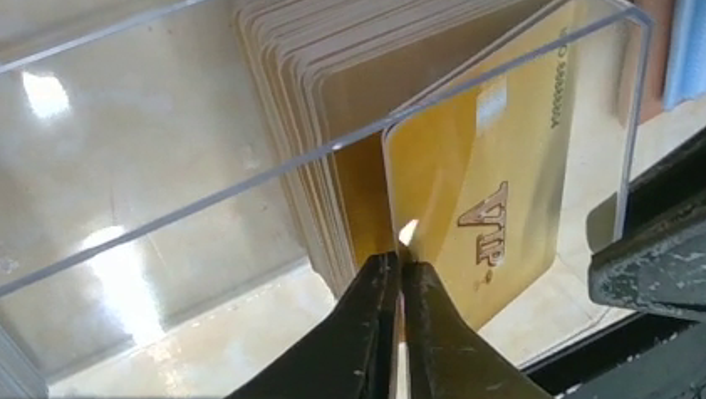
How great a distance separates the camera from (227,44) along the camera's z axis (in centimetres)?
16.4

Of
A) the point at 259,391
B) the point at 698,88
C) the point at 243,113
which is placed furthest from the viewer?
the point at 698,88

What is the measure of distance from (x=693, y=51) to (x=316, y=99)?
0.151 m

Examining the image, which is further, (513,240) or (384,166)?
(513,240)

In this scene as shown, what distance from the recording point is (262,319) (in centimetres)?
22.6

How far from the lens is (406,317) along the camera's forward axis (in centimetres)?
11.3

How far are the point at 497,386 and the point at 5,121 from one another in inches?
4.70

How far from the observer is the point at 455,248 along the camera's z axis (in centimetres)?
15.5

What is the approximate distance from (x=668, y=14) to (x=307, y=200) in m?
0.128

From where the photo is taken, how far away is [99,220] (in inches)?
7.01

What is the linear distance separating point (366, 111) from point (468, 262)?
0.048 meters

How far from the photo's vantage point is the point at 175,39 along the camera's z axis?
15.8 cm

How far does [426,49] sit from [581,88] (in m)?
0.110

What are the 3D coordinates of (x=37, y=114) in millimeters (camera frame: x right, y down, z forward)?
(-66, -18, 156)

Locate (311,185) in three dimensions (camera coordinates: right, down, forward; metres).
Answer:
(-0.009, -0.003, 0.162)

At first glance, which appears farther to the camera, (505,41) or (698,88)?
(698,88)

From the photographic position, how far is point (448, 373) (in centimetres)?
8.7

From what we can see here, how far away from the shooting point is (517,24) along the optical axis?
138mm

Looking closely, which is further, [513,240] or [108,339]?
[108,339]

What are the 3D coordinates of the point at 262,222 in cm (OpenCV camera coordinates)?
(-2.4, 0.6, 20.1)

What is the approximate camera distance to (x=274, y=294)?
22.1 cm

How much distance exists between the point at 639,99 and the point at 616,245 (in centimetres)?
8.9

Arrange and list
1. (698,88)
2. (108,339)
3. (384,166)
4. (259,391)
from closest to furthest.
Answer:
(259,391), (384,166), (108,339), (698,88)
